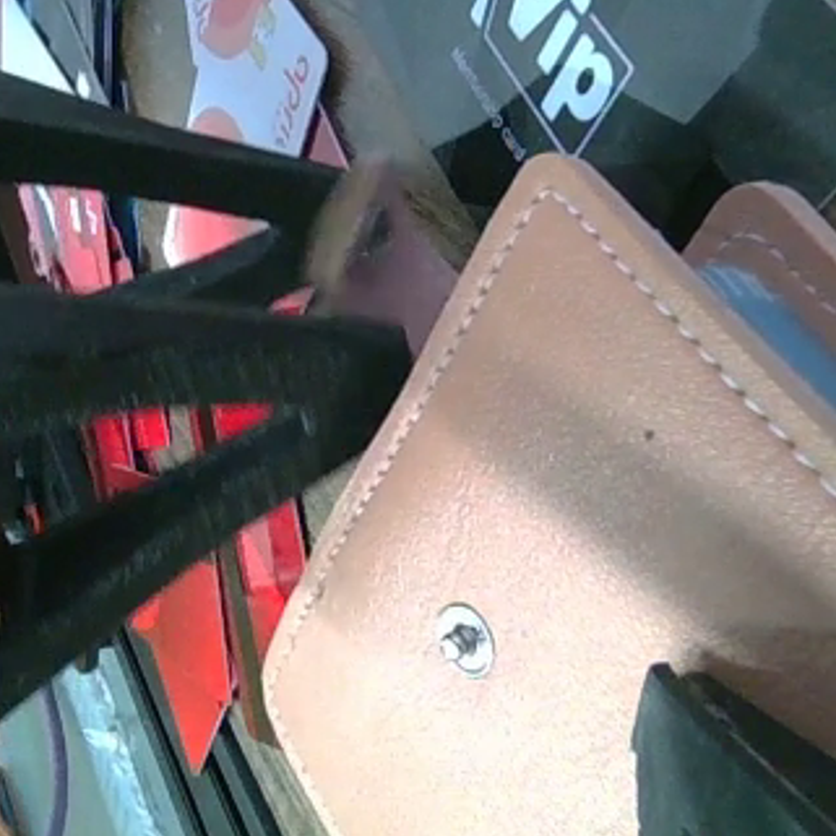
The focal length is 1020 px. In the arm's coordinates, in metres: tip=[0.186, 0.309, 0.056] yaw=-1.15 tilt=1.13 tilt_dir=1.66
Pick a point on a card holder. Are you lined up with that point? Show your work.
Card holder: pixel (592, 524)
Going straight down, the gripper lands at: (545, 679)
Offset right in the image ≈ 0.006 m
Offset up in the image ≈ 0.018 m
Image right, in the arm's axes = (cos(yaw), sin(yaw)) = (cos(-1.15), sin(-1.15)) = (0.408, -0.913)
Image up, in the arm's axes = (-sin(yaw), cos(yaw)) = (0.913, 0.408)
Move = offset right × image right + offset up × image up = 0.006 × (0.408, -0.913) + 0.018 × (0.913, 0.408) = (0.019, 0.002) m
Target = tip + move = (0.186, 0.309) + (0.019, 0.002) = (0.205, 0.311) m
Length of the move = √(0.019² + 0.002²) = 0.019 m
Lined up (within 0.02 m)? 0.019 < 0.02, so yes
